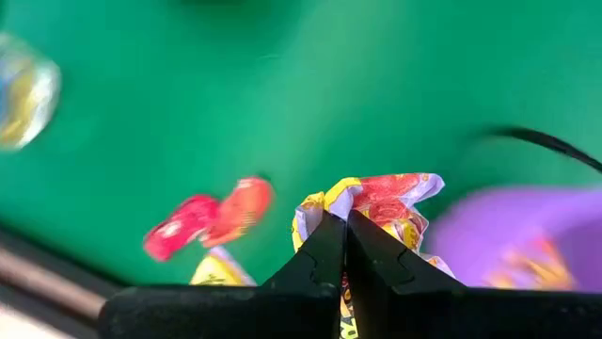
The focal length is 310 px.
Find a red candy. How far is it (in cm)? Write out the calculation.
Pixel: (212, 217)
Edge pixels: (149, 255), (215, 198)
Apparent size = √((215 - 149)² + (255 - 198)²) = 87 px
Real size ≈ 8.6 cm
Distance from the camera = focal length × real size / apparent size = 310 × 8.6 / 87 = 30.6 cm
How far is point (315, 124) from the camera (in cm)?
29.2
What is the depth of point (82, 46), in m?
0.30
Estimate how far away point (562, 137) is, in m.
0.28
